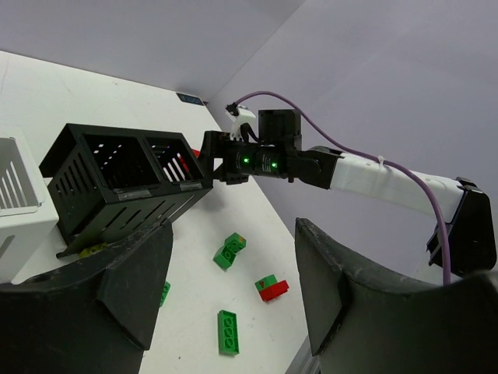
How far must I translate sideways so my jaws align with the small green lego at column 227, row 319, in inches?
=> left: 0.8
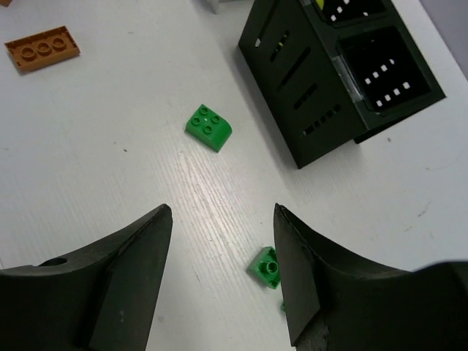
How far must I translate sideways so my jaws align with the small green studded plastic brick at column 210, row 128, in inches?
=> left: 0.9
